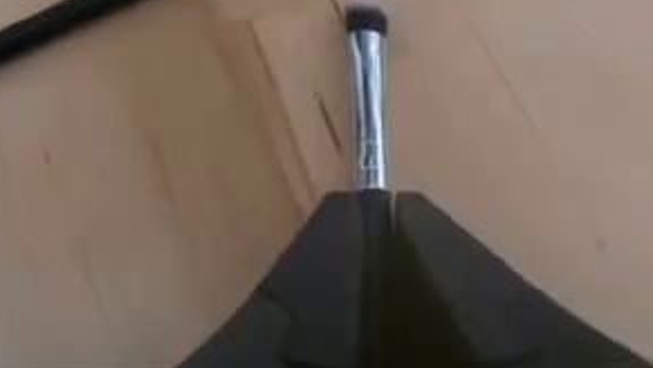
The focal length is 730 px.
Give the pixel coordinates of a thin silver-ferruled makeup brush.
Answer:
(366, 102)

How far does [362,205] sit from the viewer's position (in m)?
0.082

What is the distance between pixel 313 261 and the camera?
0.080 m

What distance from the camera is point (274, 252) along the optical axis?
78 millimetres

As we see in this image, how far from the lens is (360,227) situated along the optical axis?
0.082 m

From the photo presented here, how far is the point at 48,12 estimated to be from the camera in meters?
0.084

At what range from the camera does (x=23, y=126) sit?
3.18 inches

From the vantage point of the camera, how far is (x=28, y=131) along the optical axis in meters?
0.081
